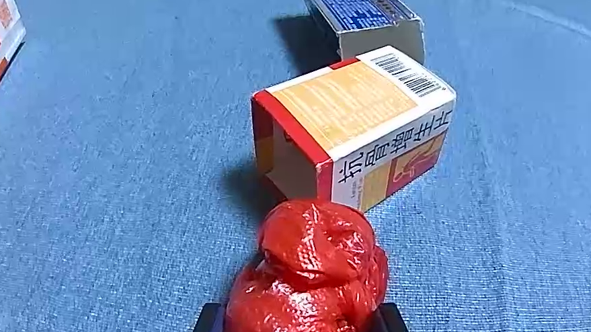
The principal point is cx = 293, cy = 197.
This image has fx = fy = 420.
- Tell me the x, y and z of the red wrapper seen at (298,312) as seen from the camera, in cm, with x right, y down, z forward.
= (0.0, 2.8, 10.8)
